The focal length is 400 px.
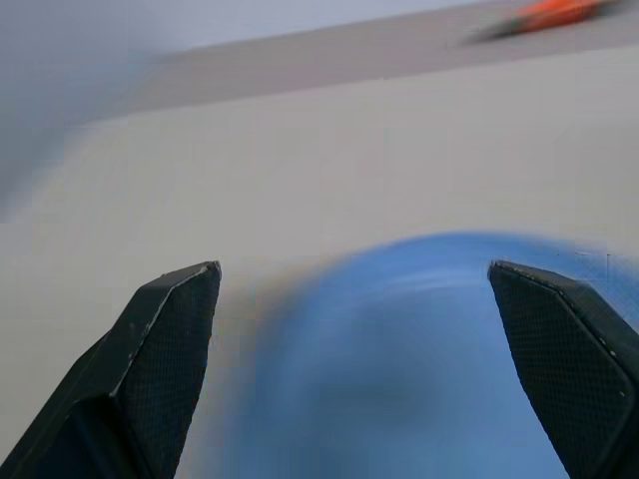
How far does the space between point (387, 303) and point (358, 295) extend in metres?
0.014

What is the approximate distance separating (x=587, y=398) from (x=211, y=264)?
0.083 m

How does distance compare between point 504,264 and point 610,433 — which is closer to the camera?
point 610,433

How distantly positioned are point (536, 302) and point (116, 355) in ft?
0.259

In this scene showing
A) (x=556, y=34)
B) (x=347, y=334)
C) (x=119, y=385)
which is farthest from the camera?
(x=556, y=34)

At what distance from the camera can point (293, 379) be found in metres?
0.166

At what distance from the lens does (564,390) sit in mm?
72

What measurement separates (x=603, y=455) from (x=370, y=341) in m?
0.115

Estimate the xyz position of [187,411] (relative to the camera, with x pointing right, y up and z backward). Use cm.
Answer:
(-2.6, -3.4, -7.8)

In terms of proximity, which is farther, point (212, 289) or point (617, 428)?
point (212, 289)

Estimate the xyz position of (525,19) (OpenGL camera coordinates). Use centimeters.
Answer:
(21.7, 23.3, -40.7)

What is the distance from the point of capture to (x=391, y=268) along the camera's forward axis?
0.195 meters

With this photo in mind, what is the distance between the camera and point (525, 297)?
0.084 meters

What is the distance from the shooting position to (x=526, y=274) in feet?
0.279

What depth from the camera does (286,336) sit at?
0.182 m

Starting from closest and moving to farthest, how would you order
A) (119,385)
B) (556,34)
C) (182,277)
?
(119,385) < (182,277) < (556,34)

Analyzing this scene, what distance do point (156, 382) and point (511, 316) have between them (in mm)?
77

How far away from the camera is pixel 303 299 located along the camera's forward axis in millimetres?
196

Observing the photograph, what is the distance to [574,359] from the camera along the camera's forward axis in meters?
0.069

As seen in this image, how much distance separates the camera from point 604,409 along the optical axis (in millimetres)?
62

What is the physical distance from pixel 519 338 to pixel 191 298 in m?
0.073

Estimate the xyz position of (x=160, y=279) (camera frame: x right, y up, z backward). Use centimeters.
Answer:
(-3.4, -0.8, -8.4)

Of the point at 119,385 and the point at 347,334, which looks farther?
the point at 347,334
